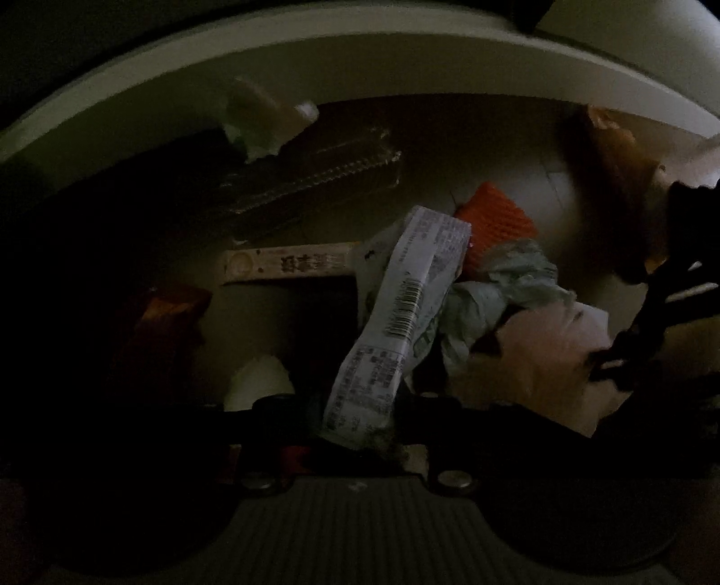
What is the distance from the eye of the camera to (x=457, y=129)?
0.314 meters

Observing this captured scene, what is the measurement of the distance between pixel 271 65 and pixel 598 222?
1.289ft

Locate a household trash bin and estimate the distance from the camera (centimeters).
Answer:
(314, 59), 19.8 centimeters

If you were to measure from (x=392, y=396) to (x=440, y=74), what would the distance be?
28.2 centimetres

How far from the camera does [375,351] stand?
0.117m

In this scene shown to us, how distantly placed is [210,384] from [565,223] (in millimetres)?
403

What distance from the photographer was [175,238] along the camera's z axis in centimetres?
26.6

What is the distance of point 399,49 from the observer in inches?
8.12

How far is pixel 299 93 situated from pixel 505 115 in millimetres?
245

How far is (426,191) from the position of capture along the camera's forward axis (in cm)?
30.5

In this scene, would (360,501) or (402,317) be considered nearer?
(360,501)

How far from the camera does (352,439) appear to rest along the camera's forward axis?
99mm

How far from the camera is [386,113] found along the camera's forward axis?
30.6 centimetres

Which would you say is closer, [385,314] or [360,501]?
[360,501]

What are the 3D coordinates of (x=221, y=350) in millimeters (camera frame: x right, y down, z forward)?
(-124, 41, 269)

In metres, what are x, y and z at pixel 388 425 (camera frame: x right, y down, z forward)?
(0.007, 0.038, 0.100)

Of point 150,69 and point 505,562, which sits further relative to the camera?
point 150,69

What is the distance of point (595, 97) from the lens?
1.029 ft
